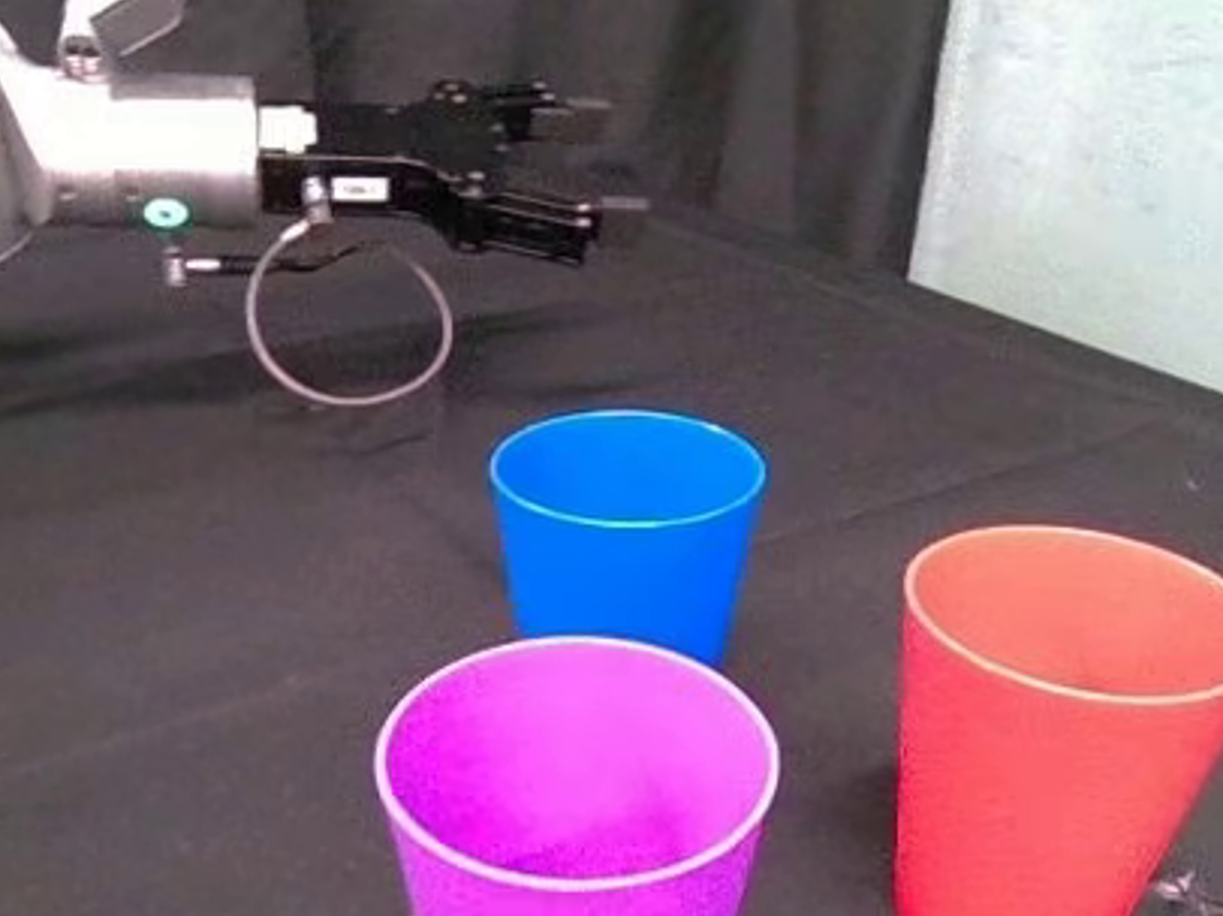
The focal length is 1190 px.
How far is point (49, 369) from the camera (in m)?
0.576
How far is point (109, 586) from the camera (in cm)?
39.9
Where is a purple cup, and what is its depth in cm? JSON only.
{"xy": [579, 784], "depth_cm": 22.7}
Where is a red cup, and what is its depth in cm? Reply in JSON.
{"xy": [1025, 830], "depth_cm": 21.7}
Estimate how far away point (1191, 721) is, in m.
0.197
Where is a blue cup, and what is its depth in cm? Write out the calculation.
Position in the image: (603, 574)
Edges: (498, 508), (745, 548)
Size in the image = √((745 - 498)² + (548 - 508)²) = 250 px
Physical size ≈ 5.7 cm
Depth = focal length × physical size / size in the image = 1190 × 5.7 / 250 = 27.1 cm
